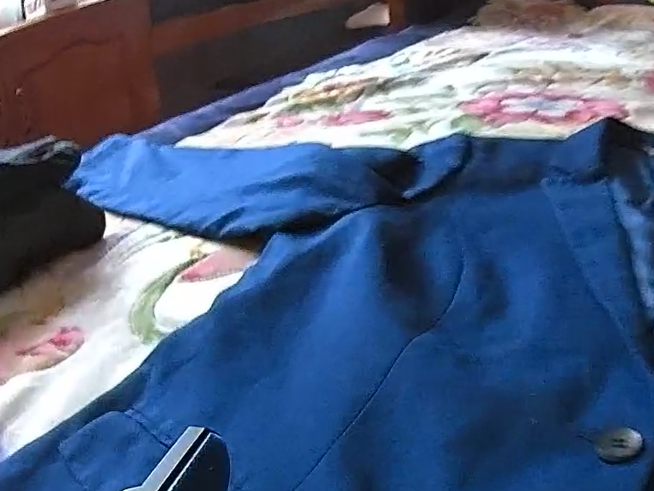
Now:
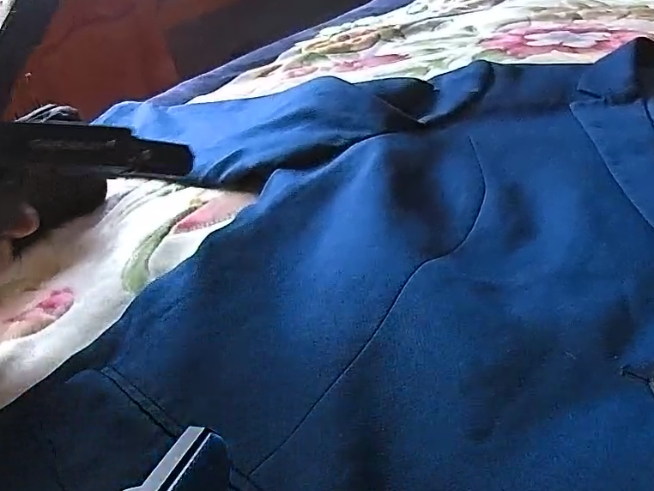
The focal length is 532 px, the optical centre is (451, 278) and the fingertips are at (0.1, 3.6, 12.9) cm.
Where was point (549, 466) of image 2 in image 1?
out of view
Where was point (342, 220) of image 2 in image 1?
[340, 289]
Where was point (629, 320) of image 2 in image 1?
[582, 392]
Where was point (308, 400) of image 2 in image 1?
[318, 449]
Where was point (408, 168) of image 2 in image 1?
[396, 242]
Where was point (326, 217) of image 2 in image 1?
[326, 285]
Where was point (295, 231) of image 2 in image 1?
[299, 297]
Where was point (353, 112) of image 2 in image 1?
[346, 183]
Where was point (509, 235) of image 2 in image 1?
[484, 311]
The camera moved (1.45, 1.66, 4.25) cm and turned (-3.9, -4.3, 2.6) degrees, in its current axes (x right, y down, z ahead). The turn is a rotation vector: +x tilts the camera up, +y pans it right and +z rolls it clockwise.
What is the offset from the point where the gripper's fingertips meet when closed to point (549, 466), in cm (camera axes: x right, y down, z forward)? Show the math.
Same point in image 1: out of view, so can't triangulate
Depth ~ 14.6 cm
Right of the camera ~ 2.9 cm
Down from the camera ~ 5.5 cm
Offset = (right, down, depth) - fingertips = (2.9, 5.5, 14.6) - (0.1, 3.6, 12.9) = (2.8, 1.9, 1.7) cm
Between the fingers? no
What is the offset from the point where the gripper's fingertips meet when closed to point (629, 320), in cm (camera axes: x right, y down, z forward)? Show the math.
Same point in image 1: (582, 392)
Lens distortion: too large to triangulate
Depth ~ 19.2 cm
Right of the camera ~ 6.7 cm
Down from the camera ~ 1.6 cm
Offset = (right, down, depth) - fingertips = (6.7, 1.6, 19.2) - (0.1, 3.6, 12.9) = (6.6, -2.0, 6.3) cm
Between the fingers? no
